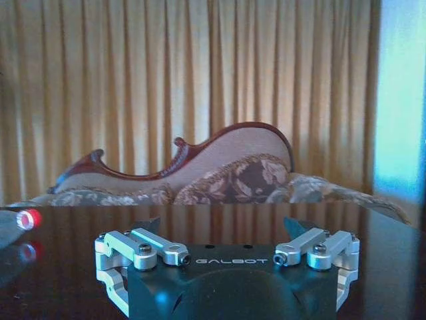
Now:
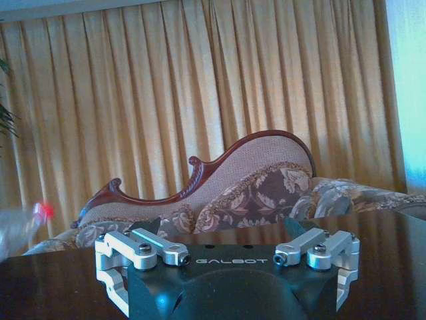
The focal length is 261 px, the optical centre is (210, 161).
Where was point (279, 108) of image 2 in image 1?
[268, 102]
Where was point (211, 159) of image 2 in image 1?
[195, 142]
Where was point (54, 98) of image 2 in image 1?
[41, 58]
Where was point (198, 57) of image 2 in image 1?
[195, 39]
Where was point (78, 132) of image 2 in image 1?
[63, 98]
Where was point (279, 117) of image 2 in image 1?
[266, 110]
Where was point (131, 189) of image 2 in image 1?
[112, 161]
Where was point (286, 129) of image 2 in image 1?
[271, 123]
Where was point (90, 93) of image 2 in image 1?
[81, 60]
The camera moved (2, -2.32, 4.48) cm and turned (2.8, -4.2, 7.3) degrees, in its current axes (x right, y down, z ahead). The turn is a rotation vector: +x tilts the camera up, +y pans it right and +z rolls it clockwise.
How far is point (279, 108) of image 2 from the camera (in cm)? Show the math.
Match in image 1: (268, 102)
Lens distortion: small
Without the rotation = (268, 102) rotated by (-2.8, 4.2, -7.3) degrees = (280, 106)
Parallax in y = 106 − 108 = -2 px, too small to triangulate
Depth ≈ 233.3 cm
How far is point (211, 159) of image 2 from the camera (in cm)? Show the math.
Match in image 1: (195, 142)
Lens distortion: small
Without the rotation = (195, 142) rotated by (-2.8, 4.2, -7.3) degrees = (213, 156)
Parallax in y = 156 − 159 = -3 px, too small to triangulate
Depth ≈ 230.3 cm
